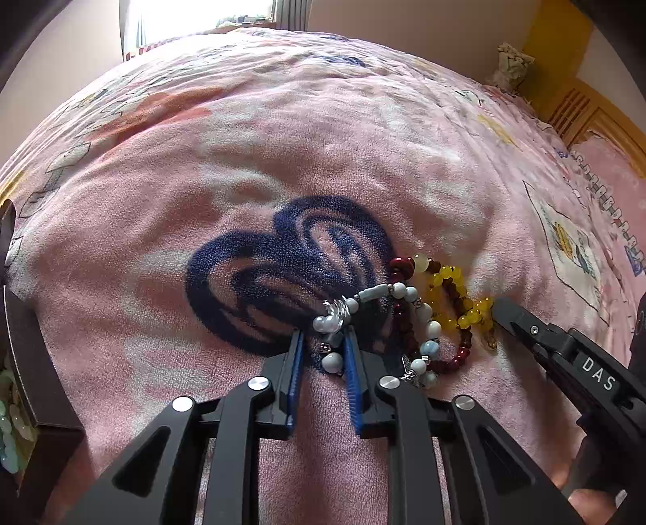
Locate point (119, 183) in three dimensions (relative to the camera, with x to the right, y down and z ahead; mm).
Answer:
(-146, -68, 125)

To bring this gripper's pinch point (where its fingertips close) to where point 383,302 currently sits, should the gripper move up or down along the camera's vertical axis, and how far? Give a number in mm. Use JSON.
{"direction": "up", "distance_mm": 22}

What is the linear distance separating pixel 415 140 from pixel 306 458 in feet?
0.87

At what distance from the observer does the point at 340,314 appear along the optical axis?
4.47 inches

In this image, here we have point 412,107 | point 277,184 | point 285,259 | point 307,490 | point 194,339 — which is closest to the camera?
point 307,490

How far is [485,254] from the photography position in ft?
0.49

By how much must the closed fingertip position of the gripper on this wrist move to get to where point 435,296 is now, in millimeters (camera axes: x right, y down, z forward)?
(67, -24, 4)

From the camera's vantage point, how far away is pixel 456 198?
0.551 feet

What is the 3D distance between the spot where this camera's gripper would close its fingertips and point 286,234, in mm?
61

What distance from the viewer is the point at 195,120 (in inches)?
6.58

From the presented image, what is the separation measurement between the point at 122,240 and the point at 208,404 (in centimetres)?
10.8

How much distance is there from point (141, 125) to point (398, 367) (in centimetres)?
30.6

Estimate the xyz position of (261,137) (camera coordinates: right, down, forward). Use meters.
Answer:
(-0.046, -0.106, 0.163)

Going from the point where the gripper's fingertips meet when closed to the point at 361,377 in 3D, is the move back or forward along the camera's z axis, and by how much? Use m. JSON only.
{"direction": "back", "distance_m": 0.050}

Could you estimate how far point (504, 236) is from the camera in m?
0.16

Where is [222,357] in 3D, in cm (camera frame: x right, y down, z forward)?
(-4.3, 3.5, 9.9)

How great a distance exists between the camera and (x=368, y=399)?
72 mm

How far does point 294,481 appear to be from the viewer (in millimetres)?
77

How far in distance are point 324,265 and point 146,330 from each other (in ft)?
0.32

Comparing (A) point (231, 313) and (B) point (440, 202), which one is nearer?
(A) point (231, 313)

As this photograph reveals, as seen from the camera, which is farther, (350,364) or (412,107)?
(412,107)

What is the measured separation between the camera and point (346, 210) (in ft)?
0.47

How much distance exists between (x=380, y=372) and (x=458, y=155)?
0.24 metres

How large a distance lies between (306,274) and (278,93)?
0.24 metres

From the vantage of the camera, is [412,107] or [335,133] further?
[412,107]

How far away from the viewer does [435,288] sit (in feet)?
0.45

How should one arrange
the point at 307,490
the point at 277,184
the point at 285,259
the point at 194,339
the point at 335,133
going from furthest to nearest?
the point at 335,133
the point at 277,184
the point at 285,259
the point at 194,339
the point at 307,490
